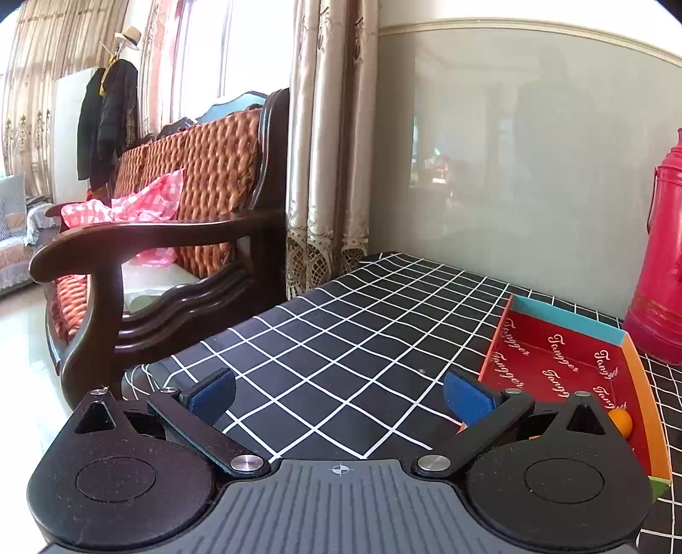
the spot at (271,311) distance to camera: 385 mm.
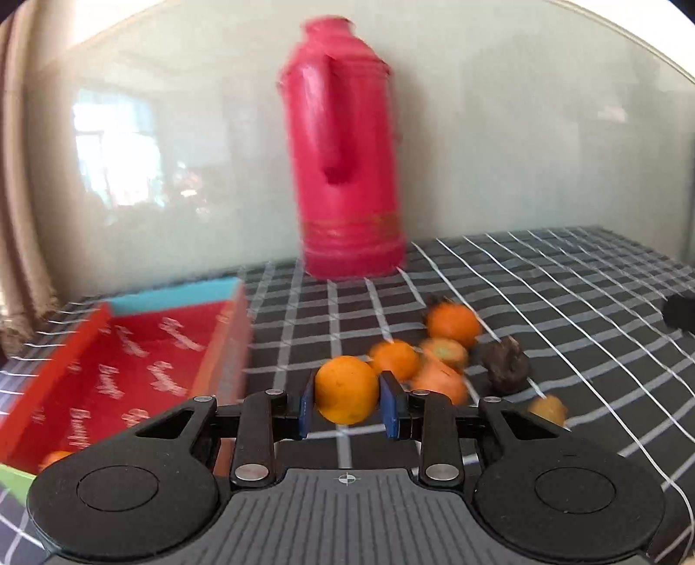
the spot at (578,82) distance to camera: 422 mm.
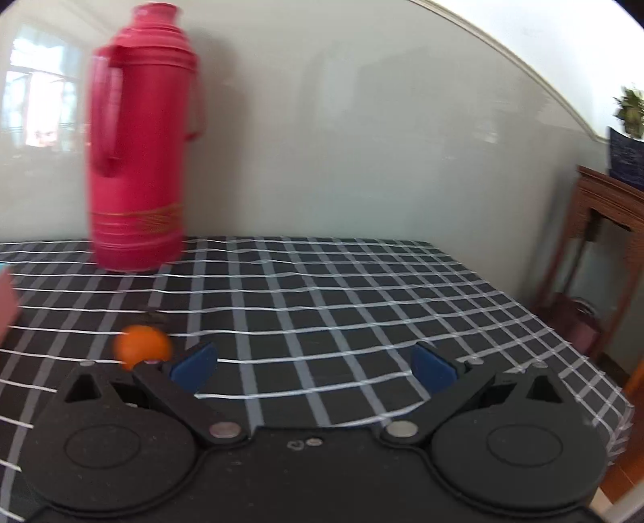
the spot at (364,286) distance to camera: 384 mm.
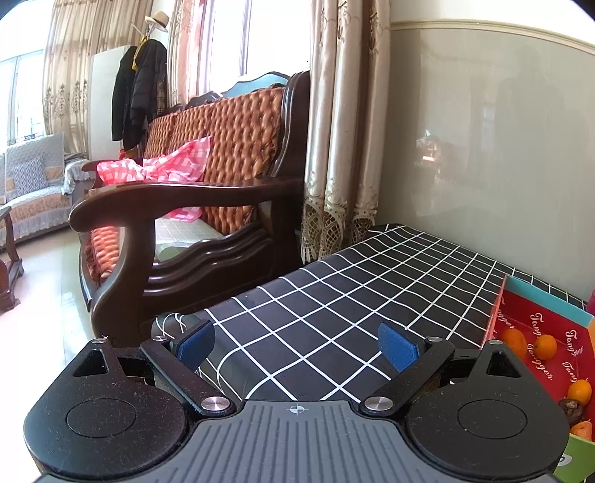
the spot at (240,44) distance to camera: 1054 mm.
